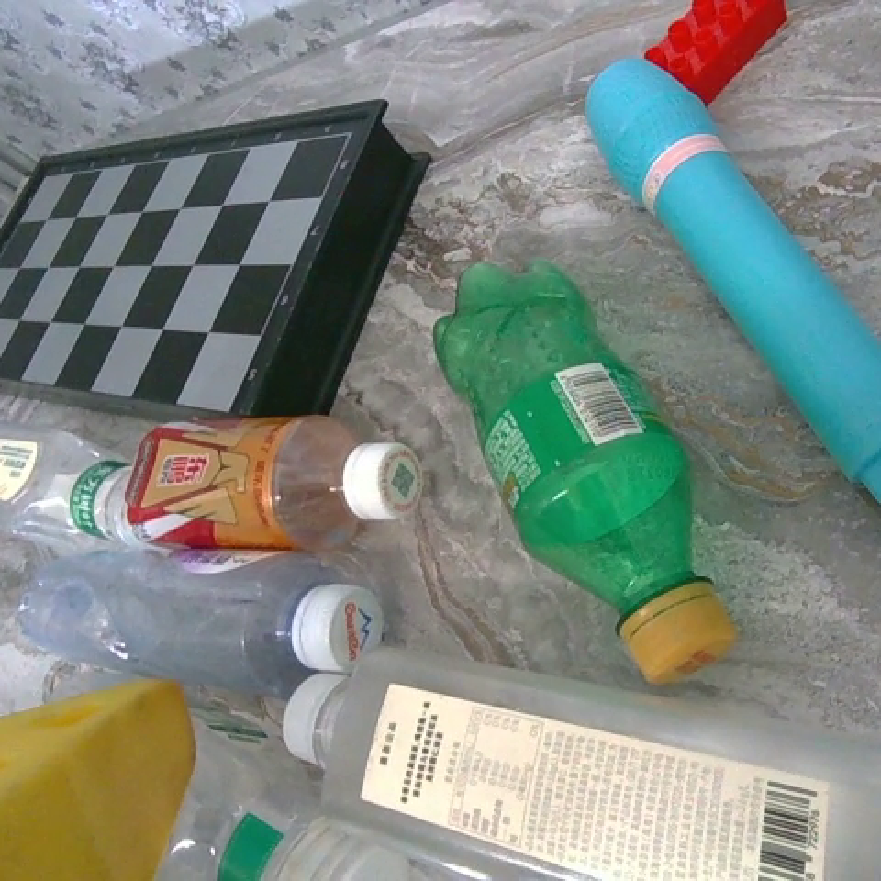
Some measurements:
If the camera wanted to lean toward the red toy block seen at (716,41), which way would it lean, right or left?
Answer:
Right.
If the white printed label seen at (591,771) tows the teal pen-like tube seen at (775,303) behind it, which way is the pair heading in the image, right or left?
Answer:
Left.
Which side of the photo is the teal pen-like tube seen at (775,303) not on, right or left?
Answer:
Left.
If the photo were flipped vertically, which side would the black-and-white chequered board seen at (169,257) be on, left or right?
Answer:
Left.
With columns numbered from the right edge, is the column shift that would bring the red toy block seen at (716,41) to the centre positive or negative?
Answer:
Positive.
